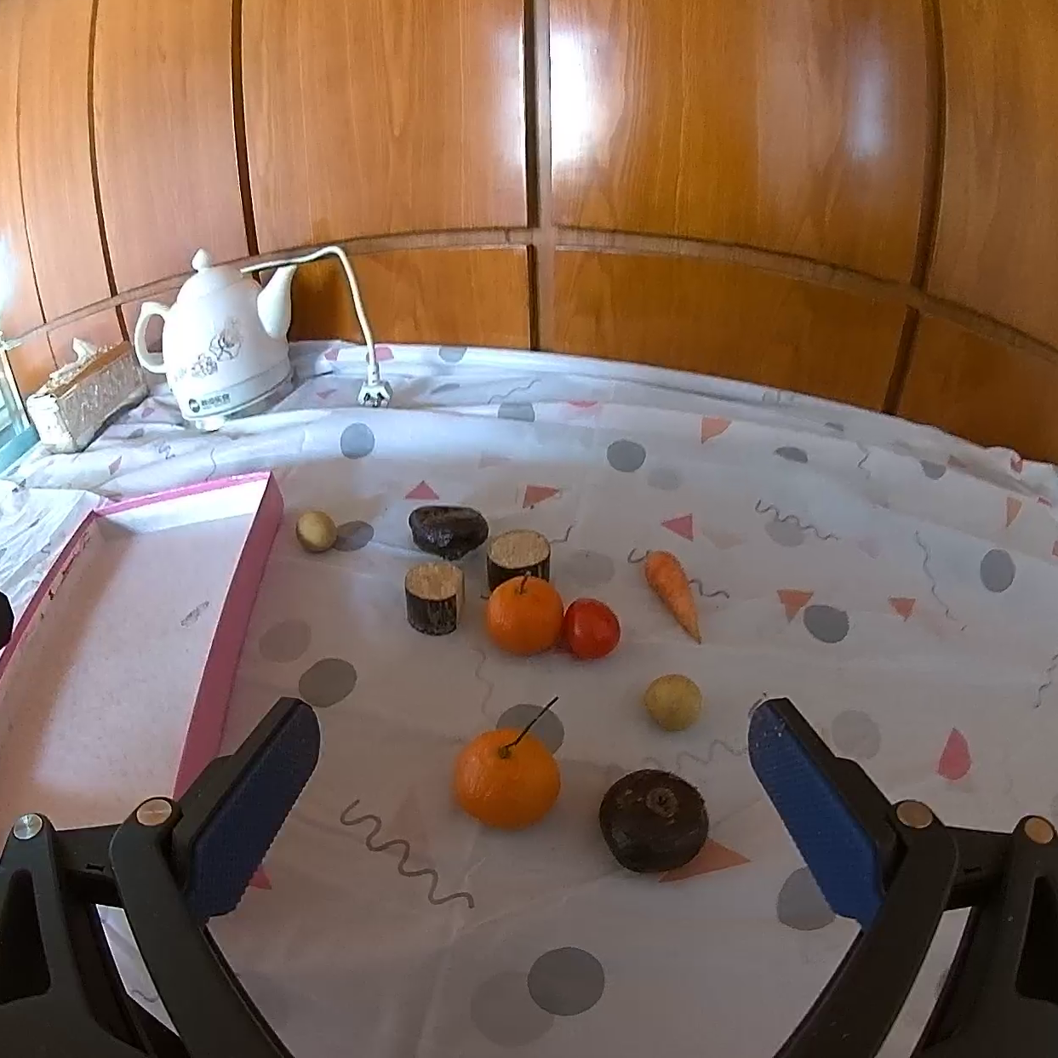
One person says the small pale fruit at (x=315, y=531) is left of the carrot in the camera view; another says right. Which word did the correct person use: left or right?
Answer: Left.
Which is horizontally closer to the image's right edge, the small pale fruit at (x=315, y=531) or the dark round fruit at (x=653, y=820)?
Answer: The dark round fruit.
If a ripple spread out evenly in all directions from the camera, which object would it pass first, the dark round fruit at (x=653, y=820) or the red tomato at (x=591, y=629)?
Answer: The dark round fruit.
